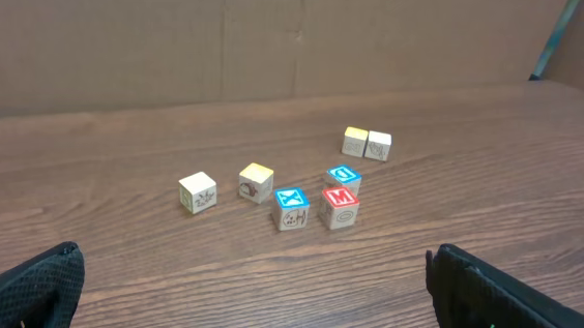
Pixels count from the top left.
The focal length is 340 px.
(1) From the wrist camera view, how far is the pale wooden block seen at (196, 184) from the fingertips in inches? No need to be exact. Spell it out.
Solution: eleven inches
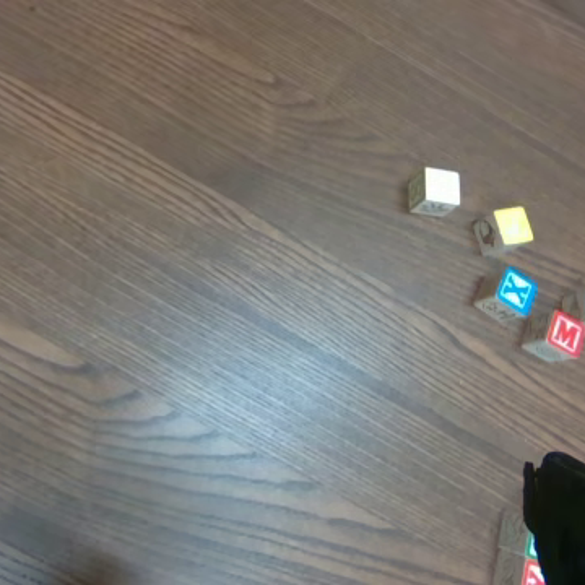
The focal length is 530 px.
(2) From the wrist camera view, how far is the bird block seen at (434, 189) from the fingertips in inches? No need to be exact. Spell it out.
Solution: fifteen inches
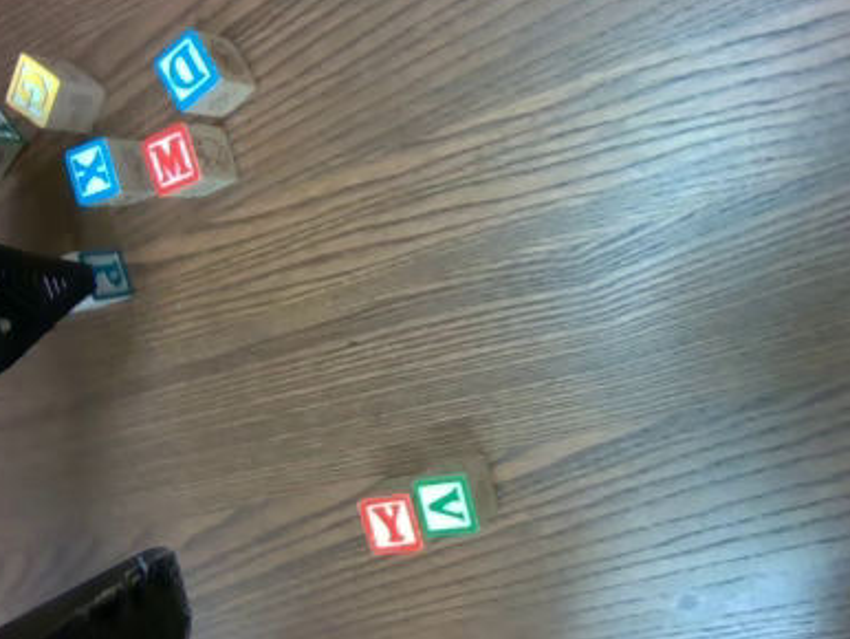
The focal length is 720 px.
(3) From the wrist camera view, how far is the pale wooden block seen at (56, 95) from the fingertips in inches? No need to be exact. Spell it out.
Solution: sixteen inches
